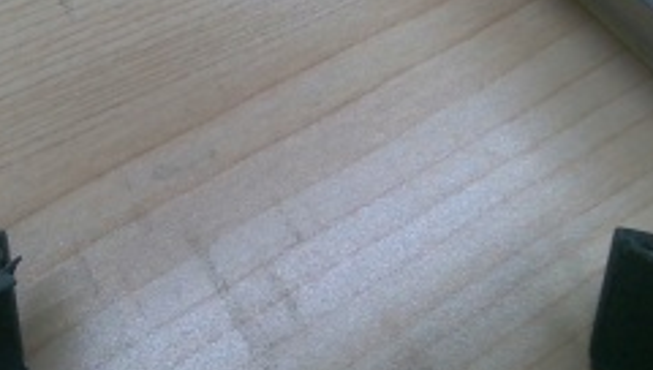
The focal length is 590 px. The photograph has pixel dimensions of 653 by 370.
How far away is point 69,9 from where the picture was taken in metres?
0.123

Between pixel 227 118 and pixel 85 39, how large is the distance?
0.118 ft

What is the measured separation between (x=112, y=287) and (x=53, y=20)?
0.204 feet

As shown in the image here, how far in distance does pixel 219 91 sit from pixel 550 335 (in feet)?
0.246

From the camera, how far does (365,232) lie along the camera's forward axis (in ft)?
0.353

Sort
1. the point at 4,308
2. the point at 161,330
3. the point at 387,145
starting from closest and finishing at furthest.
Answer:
the point at 4,308, the point at 161,330, the point at 387,145

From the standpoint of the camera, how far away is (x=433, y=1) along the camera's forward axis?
0.135m

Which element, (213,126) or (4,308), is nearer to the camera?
(4,308)

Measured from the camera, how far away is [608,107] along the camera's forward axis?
0.126 metres

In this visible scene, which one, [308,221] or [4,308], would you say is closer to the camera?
[4,308]

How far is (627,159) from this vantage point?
0.121 meters

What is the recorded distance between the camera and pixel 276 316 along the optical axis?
3.88 inches

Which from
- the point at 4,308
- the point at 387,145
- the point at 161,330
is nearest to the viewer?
the point at 4,308

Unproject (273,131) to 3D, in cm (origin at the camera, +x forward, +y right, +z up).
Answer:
(11.5, -1.1, 1.0)

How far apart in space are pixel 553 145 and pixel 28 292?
10.1 cm

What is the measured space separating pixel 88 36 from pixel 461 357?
9.6cm

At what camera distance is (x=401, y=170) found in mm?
114

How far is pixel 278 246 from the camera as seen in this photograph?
10.4cm

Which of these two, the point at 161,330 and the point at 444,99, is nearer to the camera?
the point at 161,330

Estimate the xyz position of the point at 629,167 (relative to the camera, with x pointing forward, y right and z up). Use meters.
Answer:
(0.121, 0.057, 0.003)

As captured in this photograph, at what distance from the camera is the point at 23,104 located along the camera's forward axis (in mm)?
111

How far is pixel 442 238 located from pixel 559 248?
0.068ft

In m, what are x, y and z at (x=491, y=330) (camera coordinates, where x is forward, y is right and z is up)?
(0.102, 0.027, -0.025)
